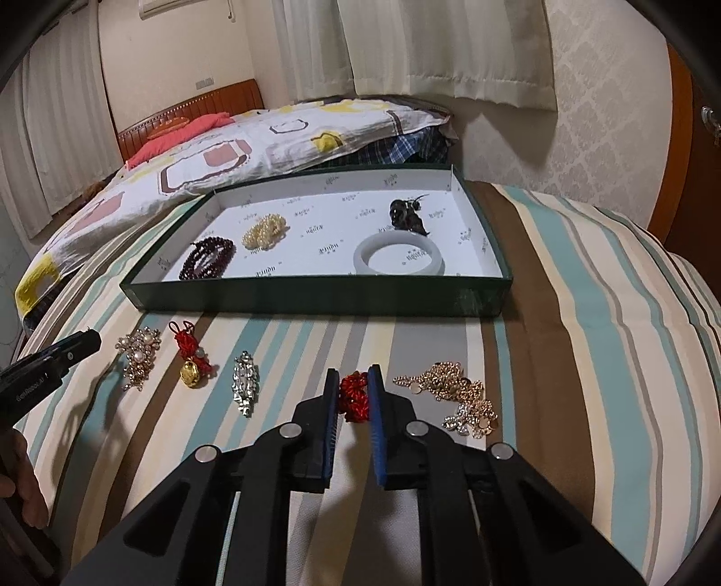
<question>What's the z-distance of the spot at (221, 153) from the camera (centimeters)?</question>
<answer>59.9</answer>
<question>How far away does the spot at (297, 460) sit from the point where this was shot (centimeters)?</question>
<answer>6.5</answer>
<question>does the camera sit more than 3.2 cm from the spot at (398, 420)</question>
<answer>Yes</answer>
